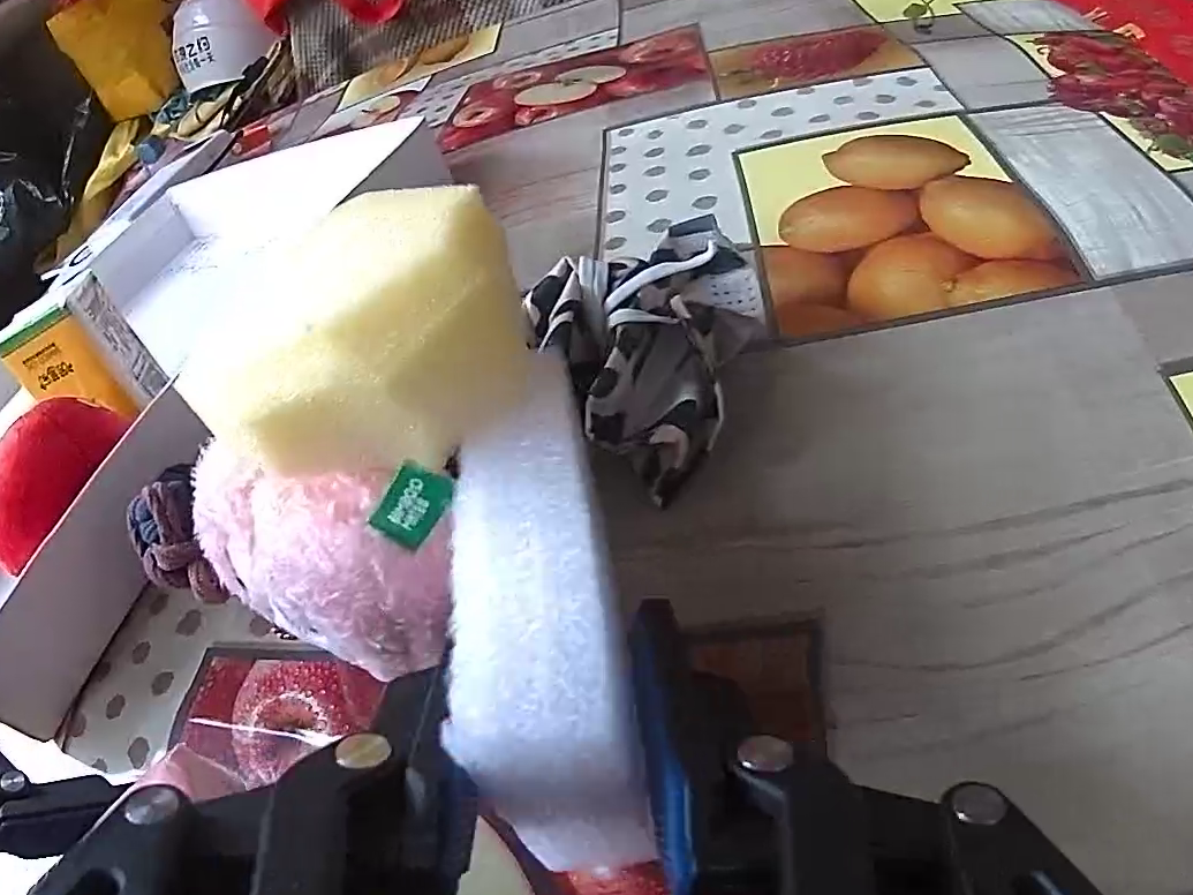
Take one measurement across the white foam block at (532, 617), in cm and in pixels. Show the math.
Physical size ≈ 2.2 cm
Edges: (452, 629), (618, 605)
Size in the image = √((618 - 452)² + (629 - 605)²) = 168 px
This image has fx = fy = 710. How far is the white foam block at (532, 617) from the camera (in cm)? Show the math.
Depth = focal length · physical size / size in the image = 710 · 2.2 / 168 = 9.3 cm
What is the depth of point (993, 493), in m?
0.135
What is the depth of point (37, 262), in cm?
101.5
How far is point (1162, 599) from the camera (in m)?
0.101
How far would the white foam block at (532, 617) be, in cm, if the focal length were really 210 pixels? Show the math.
Depth = focal length · physical size / size in the image = 210 · 2.2 / 168 = 2.8 cm
